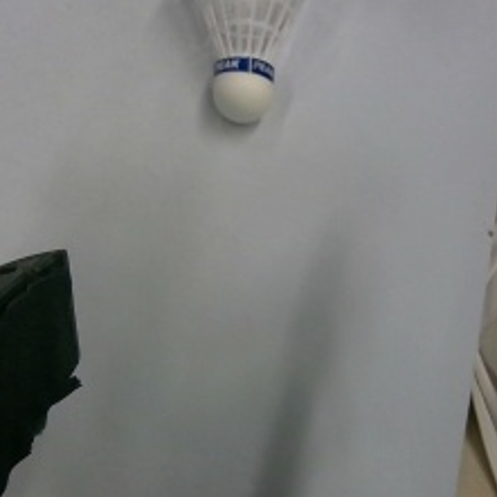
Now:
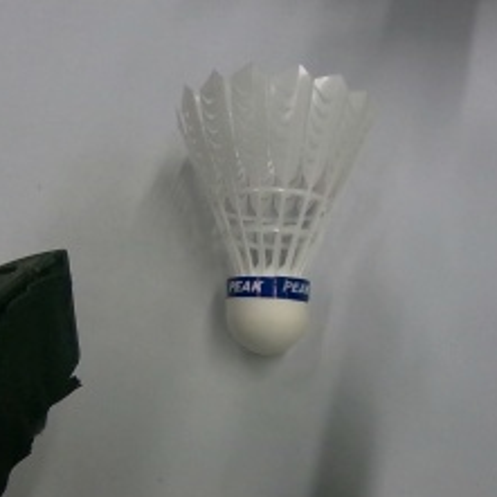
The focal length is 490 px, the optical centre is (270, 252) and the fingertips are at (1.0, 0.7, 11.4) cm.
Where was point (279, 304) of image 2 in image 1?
[252, 78]
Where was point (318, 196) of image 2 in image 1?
out of view
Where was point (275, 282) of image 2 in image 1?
[249, 61]
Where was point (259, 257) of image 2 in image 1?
[237, 43]
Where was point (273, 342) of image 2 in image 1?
[244, 107]
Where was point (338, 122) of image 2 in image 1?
out of view
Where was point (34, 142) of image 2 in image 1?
out of view
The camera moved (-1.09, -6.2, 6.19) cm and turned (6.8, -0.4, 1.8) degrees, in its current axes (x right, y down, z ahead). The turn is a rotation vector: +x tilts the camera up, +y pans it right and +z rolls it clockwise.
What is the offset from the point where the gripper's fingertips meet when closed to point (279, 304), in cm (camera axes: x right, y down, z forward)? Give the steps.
In image 1: (252, 78)
Lens distortion: small
Without the rotation = (252, 78) rotated by (-6.8, 0.4, -1.8) degrees = (252, 142)
Parallax in y = 142 - 304 = -162 px
Pixels from centre = 142 - 252 = -110 px
Depth = (focal length × move down - pixels from centre × move ahead) / parallax = (490 × (-6.2) - (-110) × 6.19) / (-162) = (-3038 - (-680.9)) / (-162) = -2357.1 / (-162) = 14.5 cm
Right of the camera = (x - centre x) × depth / focal length = (279 - 270) × 14.5 / 490 = 0.3 cm
Down from the camera = (y - centre y) × depth / focal length = (304 - 252) × 14.5 / 490 = 1.5 cm
From the fingertips = (right, down, depth) - fingertips = (0.3, 1.5, 14.5) - (1.0, 0.7, 11.4) = (-0.7, 0.8, 3.1) cm
If I closed now, would that point be between the fingertips? no
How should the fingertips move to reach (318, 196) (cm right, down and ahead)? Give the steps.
In image 1: out of view, so can't triangulate
Depth ≈ 14.6 cm
Right of the camera = (x - centre x) × depth / focal length = (318 - 270) × 14.6 / 490 = 1.4 cm
Down from the camera = (y - centre y) × depth / focal length = (196 - 252) × 14.6 / 490 = -1.7 cm
From the fingertips = (right, down, depth) - fingertips = (1.4, -1.7, 14.6) - (1.0, 0.7, 11.4) = (0.4, -2.4, 3.2) cm
If I closed now, would that point be between the fingertips? no
